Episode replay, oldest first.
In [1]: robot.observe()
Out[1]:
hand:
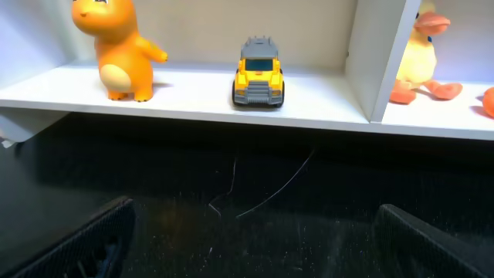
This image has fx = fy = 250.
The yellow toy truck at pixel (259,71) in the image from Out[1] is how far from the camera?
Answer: 28.6 cm
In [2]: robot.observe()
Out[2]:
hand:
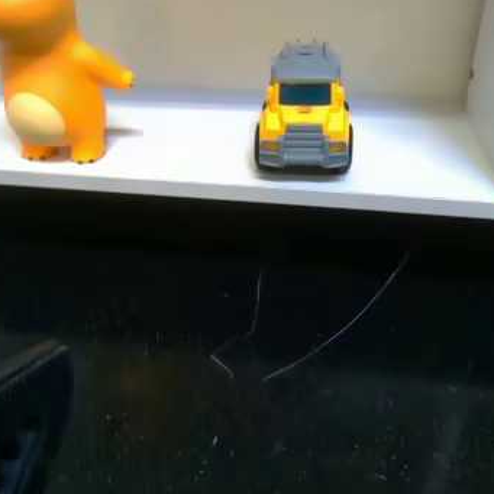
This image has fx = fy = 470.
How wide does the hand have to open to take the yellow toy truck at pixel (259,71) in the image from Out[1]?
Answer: 5.2 cm
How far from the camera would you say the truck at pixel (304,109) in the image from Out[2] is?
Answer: 28.4 cm
